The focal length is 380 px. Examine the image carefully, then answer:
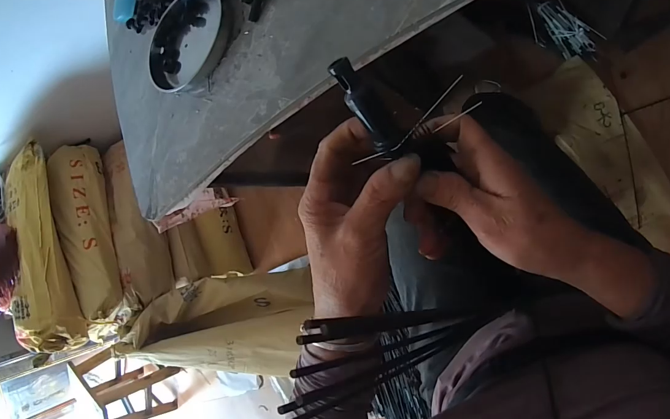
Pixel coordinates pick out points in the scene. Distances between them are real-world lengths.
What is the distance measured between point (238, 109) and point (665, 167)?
108.5 cm

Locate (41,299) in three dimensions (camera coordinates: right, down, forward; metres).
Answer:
(-0.867, 0.227, 0.832)

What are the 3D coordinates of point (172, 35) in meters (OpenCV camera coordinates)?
(-0.230, -0.246, 0.456)

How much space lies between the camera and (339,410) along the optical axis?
0.884 ft

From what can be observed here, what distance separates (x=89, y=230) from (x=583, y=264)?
1228 mm

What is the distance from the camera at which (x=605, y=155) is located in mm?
839

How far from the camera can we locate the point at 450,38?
1.025 meters

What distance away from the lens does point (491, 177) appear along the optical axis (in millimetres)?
217

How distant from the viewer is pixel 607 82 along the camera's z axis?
81.5 cm

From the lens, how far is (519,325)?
34.4 centimetres

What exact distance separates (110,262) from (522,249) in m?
1.159

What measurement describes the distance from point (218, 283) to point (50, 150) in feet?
3.011

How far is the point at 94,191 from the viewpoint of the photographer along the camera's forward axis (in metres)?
1.090

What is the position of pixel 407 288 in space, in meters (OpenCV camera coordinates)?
(0.096, 0.105, 0.493)

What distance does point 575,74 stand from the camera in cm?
86.2

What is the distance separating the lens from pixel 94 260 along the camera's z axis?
96.8 cm

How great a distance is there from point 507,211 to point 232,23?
1.235 ft
